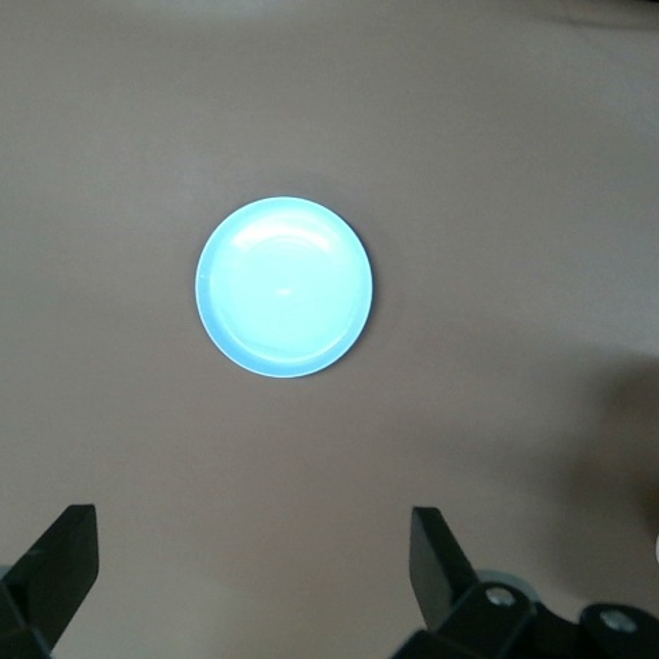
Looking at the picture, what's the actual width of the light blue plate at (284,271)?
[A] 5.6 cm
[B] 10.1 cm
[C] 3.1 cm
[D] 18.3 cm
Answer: D
